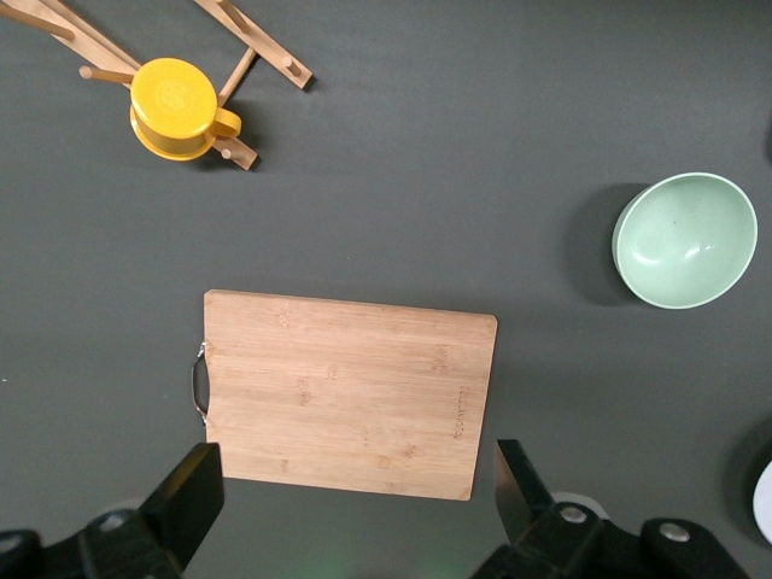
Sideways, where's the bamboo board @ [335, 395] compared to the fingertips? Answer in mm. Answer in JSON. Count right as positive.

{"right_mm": -54}

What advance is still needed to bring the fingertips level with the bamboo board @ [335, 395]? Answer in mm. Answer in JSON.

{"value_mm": 379}

